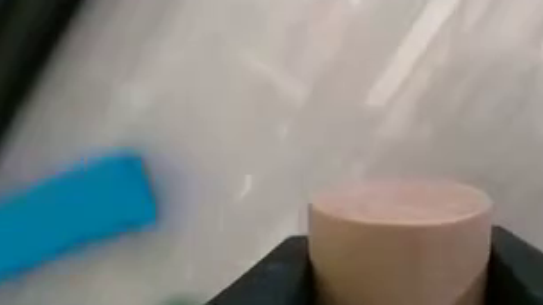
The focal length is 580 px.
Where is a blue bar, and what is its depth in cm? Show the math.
Pixel: (40, 220)
Opposite edges: (27, 186), (55, 259)
Apparent span = √((55 − 27)² + (259 − 186)²) = 78 px
Real span ≈ 2.4 cm
Depth = focal length × real span / apparent span = 580 × 2.4 / 78 = 17.8 cm
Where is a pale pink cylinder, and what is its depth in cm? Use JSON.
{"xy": [400, 277], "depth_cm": 8.5}
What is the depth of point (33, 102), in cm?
18.8
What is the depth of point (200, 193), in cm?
17.7
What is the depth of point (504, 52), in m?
0.153
